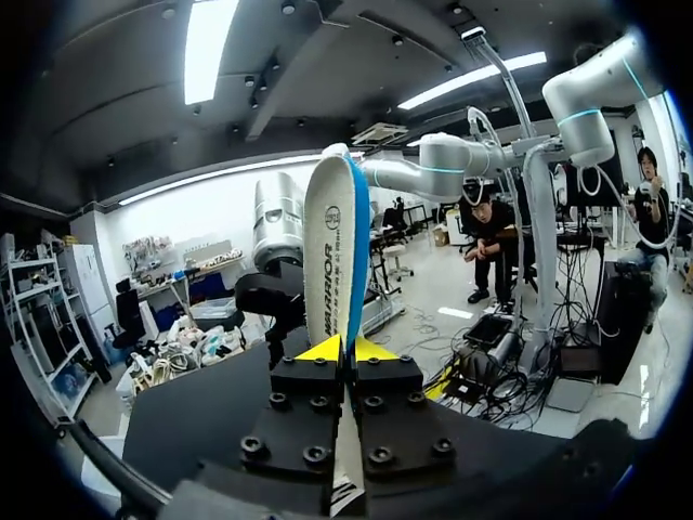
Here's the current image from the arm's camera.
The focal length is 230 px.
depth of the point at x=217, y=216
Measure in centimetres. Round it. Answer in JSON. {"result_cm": 421}
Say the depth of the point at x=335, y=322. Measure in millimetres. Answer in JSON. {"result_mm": 118}
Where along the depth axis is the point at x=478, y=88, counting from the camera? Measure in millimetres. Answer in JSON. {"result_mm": 3088}
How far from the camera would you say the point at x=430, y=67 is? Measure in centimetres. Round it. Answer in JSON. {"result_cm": 291}
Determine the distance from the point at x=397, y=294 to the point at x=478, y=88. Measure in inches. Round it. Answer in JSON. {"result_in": 168}
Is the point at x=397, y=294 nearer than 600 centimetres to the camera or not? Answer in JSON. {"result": true}
